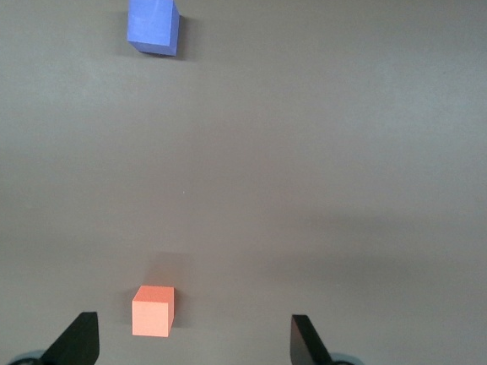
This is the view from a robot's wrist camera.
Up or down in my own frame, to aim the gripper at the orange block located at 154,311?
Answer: Down
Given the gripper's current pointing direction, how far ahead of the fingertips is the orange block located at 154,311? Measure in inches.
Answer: ~13.9 inches
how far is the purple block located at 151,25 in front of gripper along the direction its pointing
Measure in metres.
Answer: ~0.311 metres
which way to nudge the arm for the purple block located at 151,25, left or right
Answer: Left
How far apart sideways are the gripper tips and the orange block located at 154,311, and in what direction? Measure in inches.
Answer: Left by 3.6 inches
